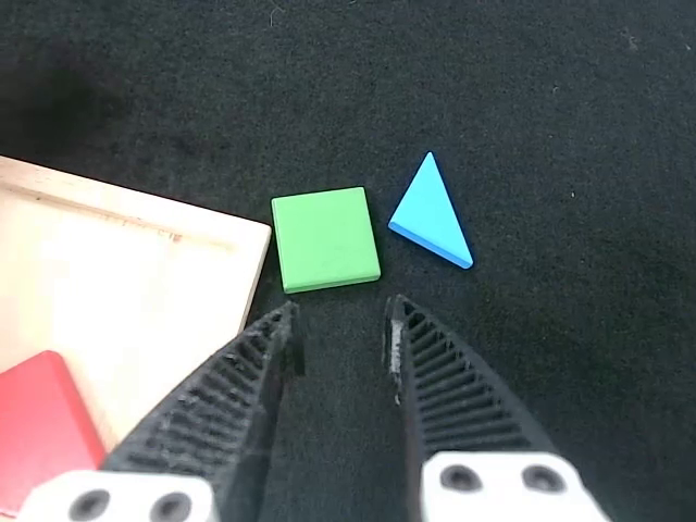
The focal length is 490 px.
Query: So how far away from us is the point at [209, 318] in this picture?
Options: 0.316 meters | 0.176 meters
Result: 0.176 meters
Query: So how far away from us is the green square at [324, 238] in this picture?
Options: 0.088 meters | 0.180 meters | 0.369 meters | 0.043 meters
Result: 0.180 meters
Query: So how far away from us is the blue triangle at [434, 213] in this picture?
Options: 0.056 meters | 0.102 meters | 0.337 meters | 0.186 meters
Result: 0.186 meters
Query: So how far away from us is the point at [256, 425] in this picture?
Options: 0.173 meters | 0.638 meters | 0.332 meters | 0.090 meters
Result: 0.090 meters
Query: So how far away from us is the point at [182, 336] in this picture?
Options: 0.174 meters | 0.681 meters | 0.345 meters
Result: 0.174 meters
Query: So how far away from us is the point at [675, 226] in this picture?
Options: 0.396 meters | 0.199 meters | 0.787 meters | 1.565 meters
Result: 0.199 meters
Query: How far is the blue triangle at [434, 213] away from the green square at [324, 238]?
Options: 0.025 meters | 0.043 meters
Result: 0.043 meters
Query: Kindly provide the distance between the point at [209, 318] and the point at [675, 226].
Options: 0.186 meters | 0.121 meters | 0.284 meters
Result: 0.186 meters
